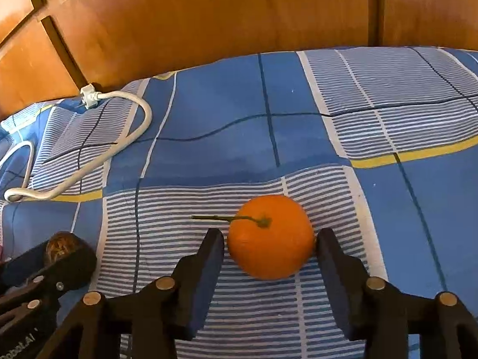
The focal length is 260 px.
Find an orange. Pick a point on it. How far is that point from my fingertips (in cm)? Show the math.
Where the fingertips would meet: pixel (271, 236), depth ≈ 12.9 cm
Orange: pixel (271, 238), depth ≈ 10.0 cm
Ahead = object depth − fingertip depth = 10.0 − 12.9 = -2.9 cm
Right of the fingertips ≈ 0.0 cm
Down from the fingertips ≈ -0.8 cm
Distance = √(ahead² + right² + down²) = √((-2.9)² + 0.0² + (-0.8)²) = 3.0 cm
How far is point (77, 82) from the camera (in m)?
0.266
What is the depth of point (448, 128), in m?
0.153
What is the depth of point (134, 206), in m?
0.149
